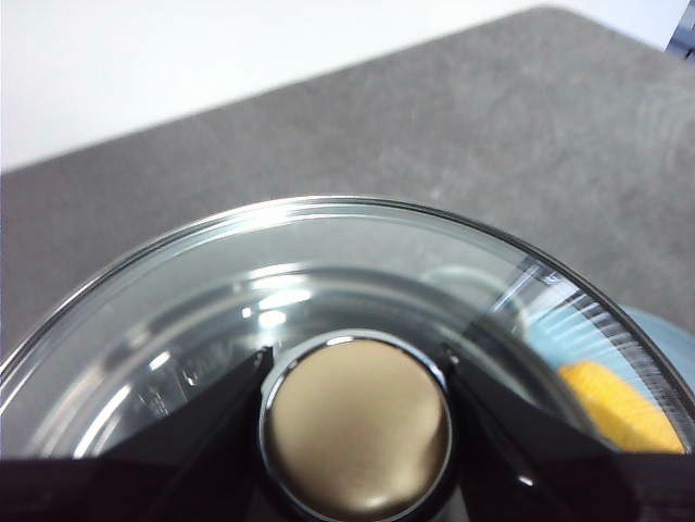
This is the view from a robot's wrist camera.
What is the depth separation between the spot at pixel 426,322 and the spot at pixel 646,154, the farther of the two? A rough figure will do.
41 centimetres more distance.
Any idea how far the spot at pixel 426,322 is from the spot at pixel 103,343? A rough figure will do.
Best guess: 11 centimetres.
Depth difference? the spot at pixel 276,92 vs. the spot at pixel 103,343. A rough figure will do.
Roughly 49 centimetres farther from the camera.
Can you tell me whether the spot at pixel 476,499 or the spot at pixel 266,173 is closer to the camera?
Looks like the spot at pixel 476,499.
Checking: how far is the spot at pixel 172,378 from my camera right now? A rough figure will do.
17 centimetres from the camera.
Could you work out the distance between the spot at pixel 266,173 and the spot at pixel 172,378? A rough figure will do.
roughly 40 centimetres
